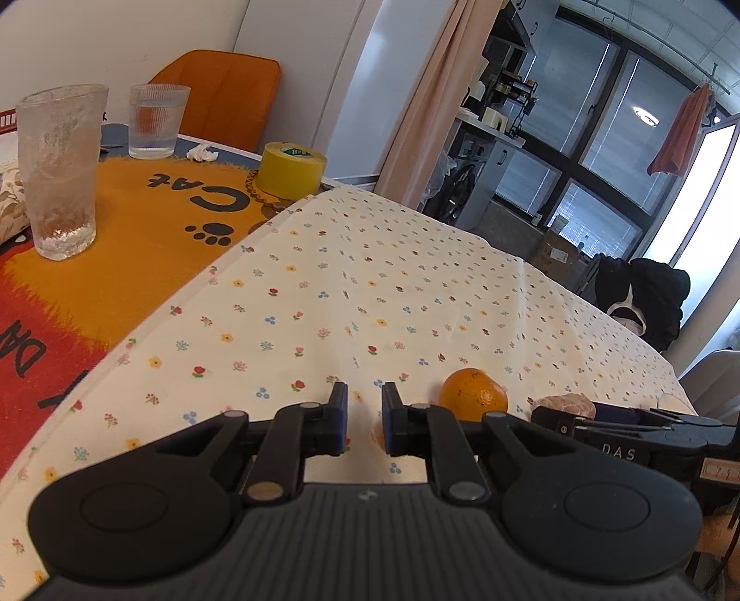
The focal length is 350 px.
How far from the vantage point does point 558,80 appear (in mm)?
2025

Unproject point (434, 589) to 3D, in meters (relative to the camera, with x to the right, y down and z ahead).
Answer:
(0.010, 0.040, 0.036)

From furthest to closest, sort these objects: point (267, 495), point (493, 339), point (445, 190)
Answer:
point (445, 190) → point (493, 339) → point (267, 495)

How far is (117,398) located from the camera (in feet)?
0.445

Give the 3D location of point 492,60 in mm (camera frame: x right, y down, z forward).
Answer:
(1004, -2001, 2096)

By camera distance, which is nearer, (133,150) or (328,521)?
(328,521)

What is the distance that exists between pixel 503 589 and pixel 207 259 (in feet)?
0.905

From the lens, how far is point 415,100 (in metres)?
0.979

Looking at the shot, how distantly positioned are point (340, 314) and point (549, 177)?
281.5 centimetres

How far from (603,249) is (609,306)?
1702mm

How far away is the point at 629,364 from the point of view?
38.3 centimetres

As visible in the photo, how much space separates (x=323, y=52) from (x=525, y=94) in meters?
2.179

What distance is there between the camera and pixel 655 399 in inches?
13.35

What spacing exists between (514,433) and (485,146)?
201.9cm

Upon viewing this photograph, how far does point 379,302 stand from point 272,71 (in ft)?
2.810

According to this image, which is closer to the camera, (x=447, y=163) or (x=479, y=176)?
(x=447, y=163)

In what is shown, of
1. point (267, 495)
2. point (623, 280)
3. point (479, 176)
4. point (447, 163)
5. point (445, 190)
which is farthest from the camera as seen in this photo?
point (479, 176)

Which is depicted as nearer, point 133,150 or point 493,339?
point 493,339

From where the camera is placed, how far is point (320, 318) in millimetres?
225

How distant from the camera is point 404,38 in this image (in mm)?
748

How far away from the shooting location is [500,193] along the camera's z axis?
263.1 centimetres

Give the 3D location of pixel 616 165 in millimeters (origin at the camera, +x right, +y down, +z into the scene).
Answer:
(1937, -1120, 1983)

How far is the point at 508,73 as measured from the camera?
6.900 feet
